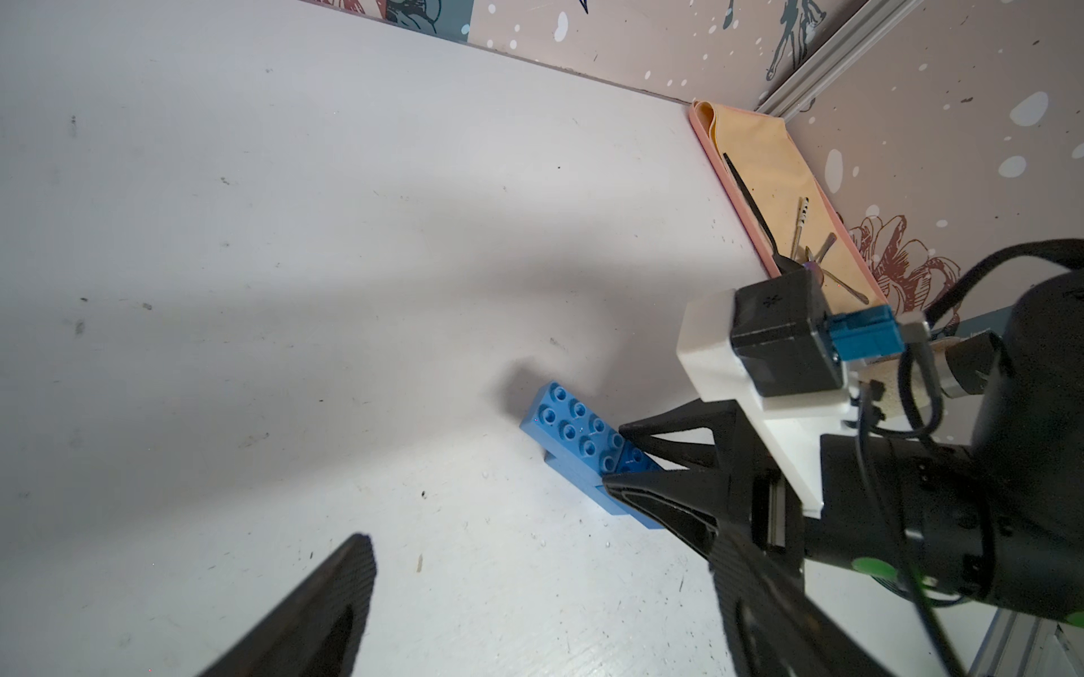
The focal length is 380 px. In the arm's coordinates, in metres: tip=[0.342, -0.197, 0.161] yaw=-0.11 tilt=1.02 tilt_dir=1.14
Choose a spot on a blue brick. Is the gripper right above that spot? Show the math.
Blue brick: at (589, 452)
Where the gripper would land: (420, 544)
Error right in the picture ≈ 0.087 m
Error up in the picture ≈ 0.046 m
Picture right, in the arm's axes = (cos(yaw), sin(yaw)) = (cos(-0.11), sin(-0.11)) = (0.994, -0.110)
Picture up, in the arm's axes = (-sin(yaw), cos(yaw)) = (0.110, 0.994)
Move = error right × picture right + error up × picture up = 0.087 × (0.994, -0.110) + 0.046 × (0.110, 0.994) = (0.092, 0.036) m
Goal = tip + move = (0.342, -0.197) + (0.092, 0.036) = (0.434, -0.161) m
Length of the move = √(0.092² + 0.036²) = 0.099 m
Lined up (within 0.02 m)? 0.099 ≥ 0.02, so no
